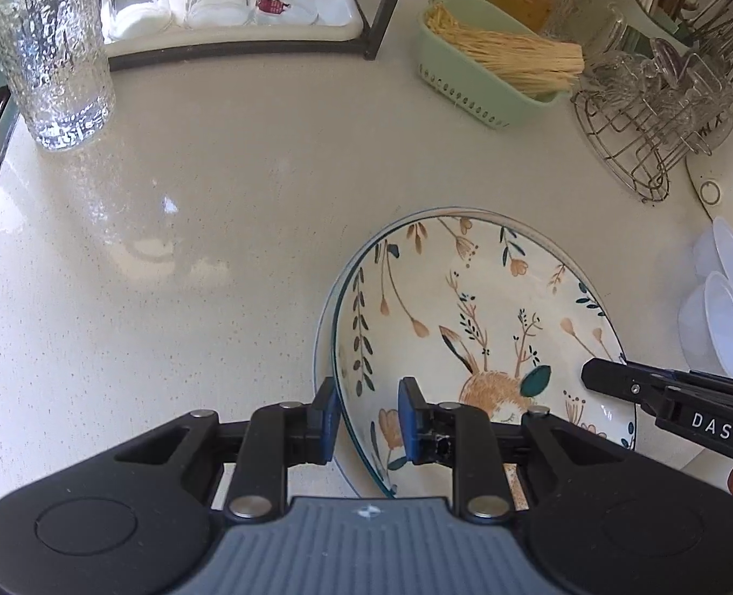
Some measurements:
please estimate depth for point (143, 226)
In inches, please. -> 8.7 inches
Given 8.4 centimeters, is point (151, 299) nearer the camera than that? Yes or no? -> No
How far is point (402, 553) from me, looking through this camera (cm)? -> 5.0 centimeters
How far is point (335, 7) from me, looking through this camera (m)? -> 0.307 meters
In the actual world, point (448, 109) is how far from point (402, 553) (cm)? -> 34.6 centimeters
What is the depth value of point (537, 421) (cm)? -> 9.3 centimeters
